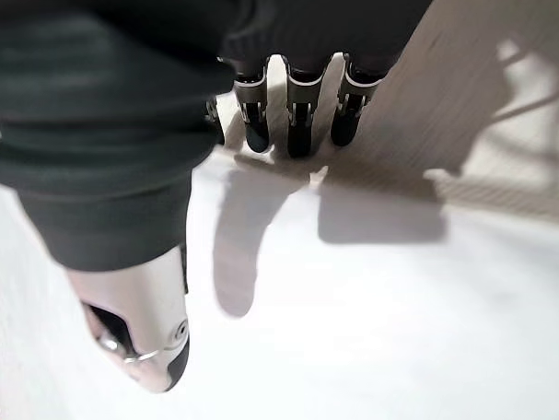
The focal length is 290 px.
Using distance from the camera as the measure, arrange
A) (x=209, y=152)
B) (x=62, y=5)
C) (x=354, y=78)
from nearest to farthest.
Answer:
(x=62, y=5) → (x=209, y=152) → (x=354, y=78)

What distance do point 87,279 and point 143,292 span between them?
1.2 centimetres

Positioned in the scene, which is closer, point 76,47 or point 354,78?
point 76,47

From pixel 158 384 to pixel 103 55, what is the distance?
9.0 centimetres

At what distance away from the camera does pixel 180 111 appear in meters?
0.053

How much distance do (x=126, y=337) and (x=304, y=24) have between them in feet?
0.295

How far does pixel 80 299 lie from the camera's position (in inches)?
2.69

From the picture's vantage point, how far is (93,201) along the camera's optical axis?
0.052 metres

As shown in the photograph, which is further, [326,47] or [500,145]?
[500,145]

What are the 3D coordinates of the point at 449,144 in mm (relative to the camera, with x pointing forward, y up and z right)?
(167, 35, 92)

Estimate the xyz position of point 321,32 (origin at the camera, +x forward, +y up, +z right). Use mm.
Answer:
(74, 43, 10)

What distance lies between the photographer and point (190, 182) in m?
0.068

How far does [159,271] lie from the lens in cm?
6.8

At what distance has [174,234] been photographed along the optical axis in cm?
6.7

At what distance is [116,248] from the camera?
59 mm

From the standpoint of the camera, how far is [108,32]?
0.039 m

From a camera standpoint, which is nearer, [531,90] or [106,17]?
[106,17]

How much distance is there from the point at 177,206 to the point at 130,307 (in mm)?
28

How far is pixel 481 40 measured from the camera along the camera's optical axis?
0.550 ft

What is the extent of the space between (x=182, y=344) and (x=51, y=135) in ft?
0.218

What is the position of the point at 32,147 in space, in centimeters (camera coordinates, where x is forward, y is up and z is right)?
(4.6, 1.0, -4.1)

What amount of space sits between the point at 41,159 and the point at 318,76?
0.120 m

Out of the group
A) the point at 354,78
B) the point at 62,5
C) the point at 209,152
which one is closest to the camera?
the point at 62,5
